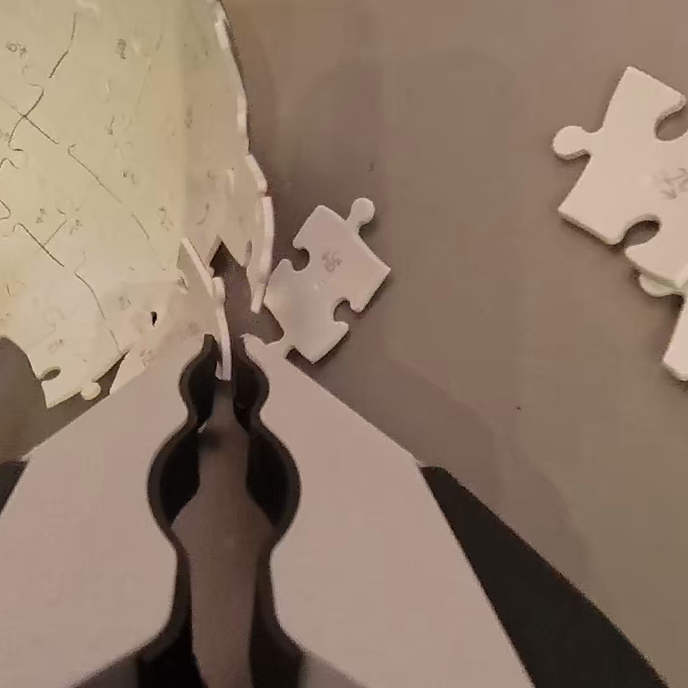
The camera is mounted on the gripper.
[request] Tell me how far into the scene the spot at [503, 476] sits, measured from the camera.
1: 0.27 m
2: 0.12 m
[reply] 2
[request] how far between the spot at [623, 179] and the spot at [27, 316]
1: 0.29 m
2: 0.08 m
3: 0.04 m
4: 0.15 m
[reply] 4
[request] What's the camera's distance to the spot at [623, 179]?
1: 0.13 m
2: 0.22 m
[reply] 1
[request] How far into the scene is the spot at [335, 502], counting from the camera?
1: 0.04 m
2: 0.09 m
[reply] 2
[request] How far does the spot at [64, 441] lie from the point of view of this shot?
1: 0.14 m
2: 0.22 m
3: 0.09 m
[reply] 3
